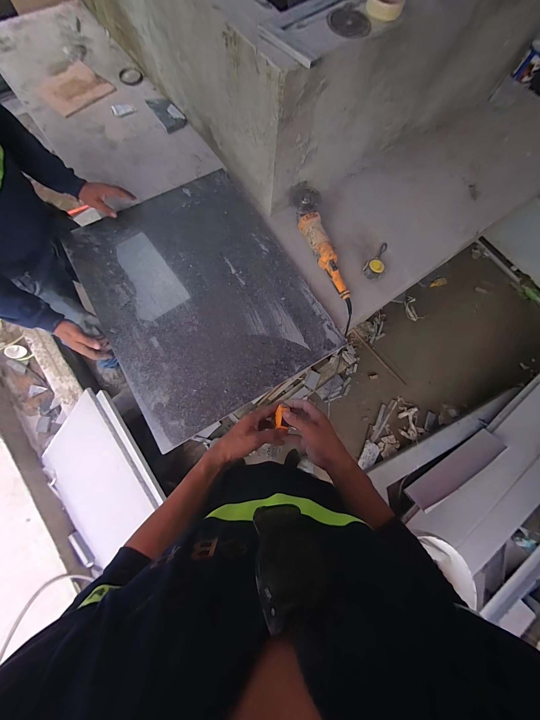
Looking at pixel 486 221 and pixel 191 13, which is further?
pixel 486 221

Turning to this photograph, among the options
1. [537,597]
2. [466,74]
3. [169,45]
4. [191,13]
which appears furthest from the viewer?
[537,597]

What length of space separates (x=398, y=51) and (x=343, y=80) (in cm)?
20.2

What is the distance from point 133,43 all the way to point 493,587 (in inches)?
114.53

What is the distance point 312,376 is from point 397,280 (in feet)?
2.582

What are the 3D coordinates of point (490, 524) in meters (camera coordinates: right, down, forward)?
(1.117, 0.834, 1.316)

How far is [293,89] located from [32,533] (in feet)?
6.324

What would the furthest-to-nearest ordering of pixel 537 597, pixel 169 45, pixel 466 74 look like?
pixel 537 597 → pixel 466 74 → pixel 169 45

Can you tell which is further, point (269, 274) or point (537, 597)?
point (537, 597)

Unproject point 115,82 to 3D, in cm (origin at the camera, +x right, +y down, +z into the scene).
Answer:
(-64.6, -116.0, 108.7)

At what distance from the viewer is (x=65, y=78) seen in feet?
3.623

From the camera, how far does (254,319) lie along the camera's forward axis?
79.2 centimetres

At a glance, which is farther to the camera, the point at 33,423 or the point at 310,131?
the point at 33,423

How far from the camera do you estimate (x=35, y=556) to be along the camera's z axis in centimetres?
117.3

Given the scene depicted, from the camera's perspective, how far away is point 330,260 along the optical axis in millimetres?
839

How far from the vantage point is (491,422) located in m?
1.482

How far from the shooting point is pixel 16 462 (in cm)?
129.4

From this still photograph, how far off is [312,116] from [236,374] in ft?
2.386

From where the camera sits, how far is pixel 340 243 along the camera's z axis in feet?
3.102

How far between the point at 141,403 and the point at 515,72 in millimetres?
1952

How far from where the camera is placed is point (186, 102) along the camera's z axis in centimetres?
98.4

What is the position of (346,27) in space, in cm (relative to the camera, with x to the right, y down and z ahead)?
(18.0, -78.4, 61.3)

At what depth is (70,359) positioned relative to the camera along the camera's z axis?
1.413 m
